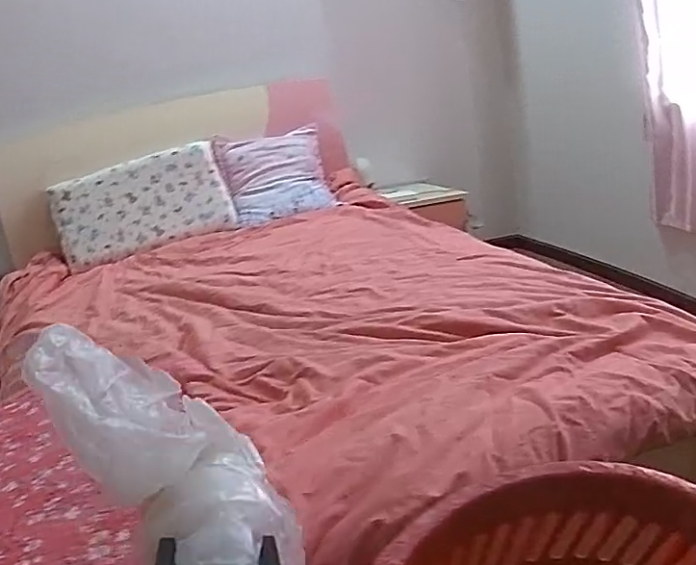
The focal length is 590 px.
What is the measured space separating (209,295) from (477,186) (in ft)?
6.860

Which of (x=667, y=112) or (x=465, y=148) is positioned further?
(x=465, y=148)

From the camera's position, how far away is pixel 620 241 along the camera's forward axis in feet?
9.029

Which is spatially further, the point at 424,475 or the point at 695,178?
the point at 695,178

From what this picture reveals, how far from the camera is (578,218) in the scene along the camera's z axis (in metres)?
2.965

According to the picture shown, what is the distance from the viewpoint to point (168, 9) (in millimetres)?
2325

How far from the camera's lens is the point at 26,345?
1448 mm

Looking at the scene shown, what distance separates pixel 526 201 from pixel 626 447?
2.617m

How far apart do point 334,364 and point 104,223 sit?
4.516 feet

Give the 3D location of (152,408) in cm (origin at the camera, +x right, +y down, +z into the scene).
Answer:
(-4.3, 2.8, 12.5)

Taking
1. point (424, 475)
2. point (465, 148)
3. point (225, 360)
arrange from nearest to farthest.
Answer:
point (424, 475)
point (225, 360)
point (465, 148)

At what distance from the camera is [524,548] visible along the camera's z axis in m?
0.377

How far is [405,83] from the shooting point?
2927mm

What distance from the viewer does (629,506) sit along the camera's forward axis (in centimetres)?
35.8

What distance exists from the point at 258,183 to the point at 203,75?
0.573 metres

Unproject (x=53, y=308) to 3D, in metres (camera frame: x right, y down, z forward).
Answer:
(-0.904, 0.056, 1.680)

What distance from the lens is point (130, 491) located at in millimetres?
117
